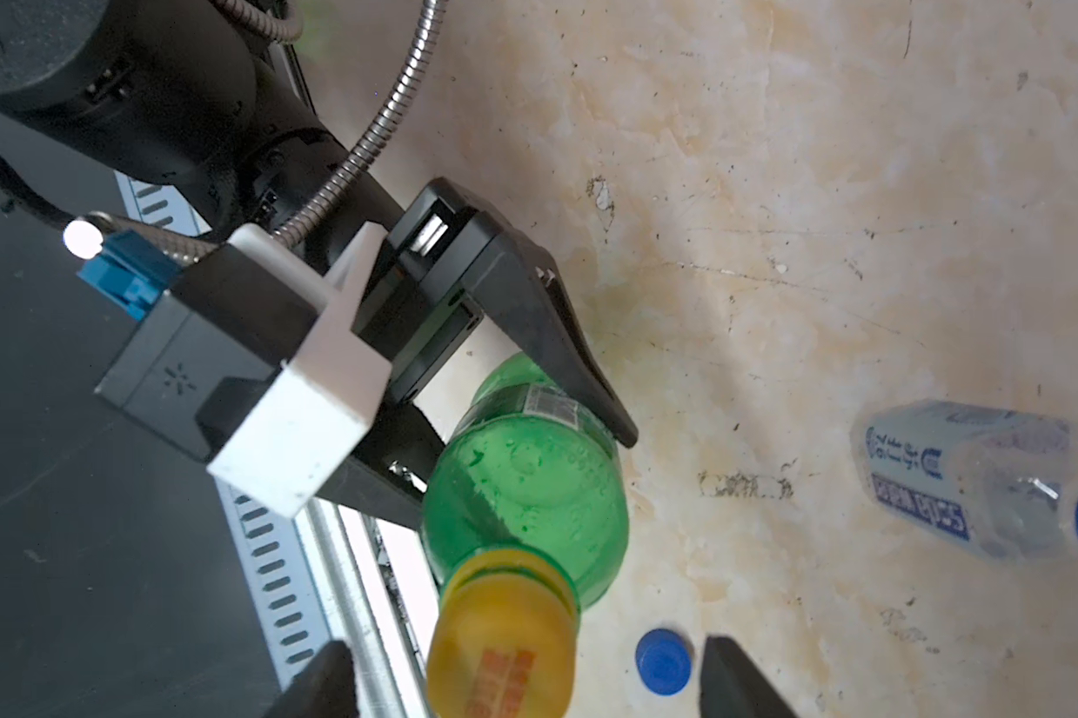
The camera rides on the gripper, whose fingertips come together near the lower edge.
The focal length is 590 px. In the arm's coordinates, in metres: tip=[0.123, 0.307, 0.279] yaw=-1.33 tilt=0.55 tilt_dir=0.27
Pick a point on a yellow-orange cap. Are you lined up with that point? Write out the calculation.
Yellow-orange cap: pixel (501, 672)
Going straight down, the gripper lands at: (534, 631)
Error right in the picture ≈ -0.007 m
Error up in the picture ≈ -0.007 m
Picture right, in the arm's axes = (cos(yaw), sin(yaw)) = (cos(-1.33), sin(-1.33)) = (0.238, -0.971)
Picture up, in the arm's axes = (-sin(yaw), cos(yaw)) = (0.971, 0.238)
Move = error right * picture right + error up * picture up = -0.007 * (0.238, -0.971) + (-0.007) * (0.971, 0.238) = (-0.008, 0.005) m
Goal = tip + move = (0.123, 0.307) + (-0.008, 0.005) = (0.115, 0.312) m
Distance to move = sqrt((-0.008)^2 + 0.005^2) = 0.009 m
Lined up (within 0.02 m)? 0.009 < 0.02, so yes
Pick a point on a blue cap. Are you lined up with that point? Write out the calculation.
Blue cap: pixel (662, 661)
Going straight down, the gripper lands at: (534, 631)
Error right in the picture ≈ 0.074 m
Error up in the picture ≈ -0.101 m
Picture right, in the arm's axes = (cos(yaw), sin(yaw)) = (cos(-1.33), sin(-1.33)) = (0.238, -0.971)
Picture up, in the arm's axes = (-sin(yaw), cos(yaw)) = (0.971, 0.238)
Move = error right * picture right + error up * picture up = 0.074 * (0.238, -0.971) + (-0.101) * (0.971, 0.238) = (-0.080, -0.096) m
Goal = tip + move = (0.123, 0.307) + (-0.080, -0.096) = (0.043, 0.211) m
Distance to move = sqrt((-0.080)^2 + (-0.096)^2) = 0.125 m
Lined up (within 0.02 m)? 0.125 >= 0.02, so no
